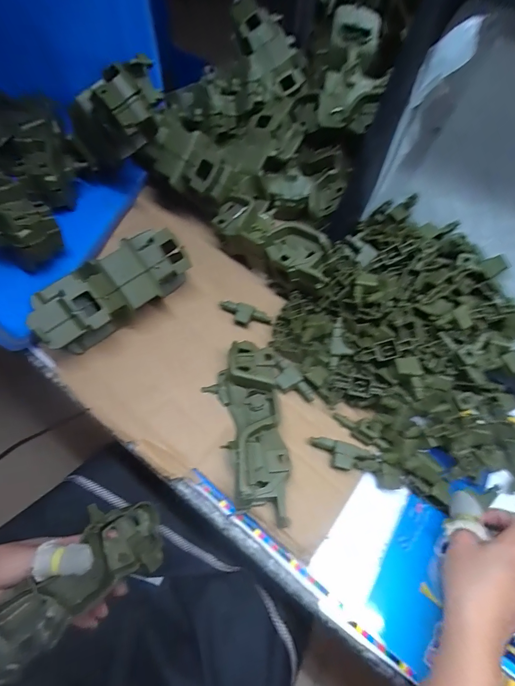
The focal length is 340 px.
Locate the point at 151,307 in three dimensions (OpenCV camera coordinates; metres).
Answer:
(-0.136, -0.046, 0.435)

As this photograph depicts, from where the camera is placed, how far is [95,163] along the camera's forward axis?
47.7cm

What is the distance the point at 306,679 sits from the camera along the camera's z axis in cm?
80.7

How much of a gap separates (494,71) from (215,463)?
0.446 metres

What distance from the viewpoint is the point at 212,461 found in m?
0.337

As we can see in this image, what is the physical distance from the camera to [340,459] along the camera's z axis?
332 mm

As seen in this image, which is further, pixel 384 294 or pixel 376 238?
pixel 376 238

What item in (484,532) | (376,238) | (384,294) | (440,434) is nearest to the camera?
(484,532)

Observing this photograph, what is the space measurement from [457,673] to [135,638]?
0.295m

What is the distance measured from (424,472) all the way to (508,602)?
0.343 ft

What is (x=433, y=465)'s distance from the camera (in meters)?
0.322

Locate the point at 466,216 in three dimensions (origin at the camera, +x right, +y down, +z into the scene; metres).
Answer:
(0.246, -0.149, 0.399)

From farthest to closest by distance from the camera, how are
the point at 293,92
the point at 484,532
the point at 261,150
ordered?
the point at 293,92 → the point at 261,150 → the point at 484,532

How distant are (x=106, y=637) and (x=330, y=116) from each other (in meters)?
0.706

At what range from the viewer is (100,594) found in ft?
1.085

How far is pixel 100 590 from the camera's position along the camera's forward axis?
33.2 cm

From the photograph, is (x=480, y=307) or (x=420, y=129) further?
(x=480, y=307)

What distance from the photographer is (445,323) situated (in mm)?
385

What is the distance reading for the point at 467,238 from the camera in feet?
1.340

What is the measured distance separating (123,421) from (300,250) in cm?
27.2

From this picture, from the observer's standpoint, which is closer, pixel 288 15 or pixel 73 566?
pixel 73 566

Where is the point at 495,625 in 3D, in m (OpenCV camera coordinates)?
(0.165, 0.196, 0.235)

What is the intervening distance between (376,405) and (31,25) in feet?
2.247
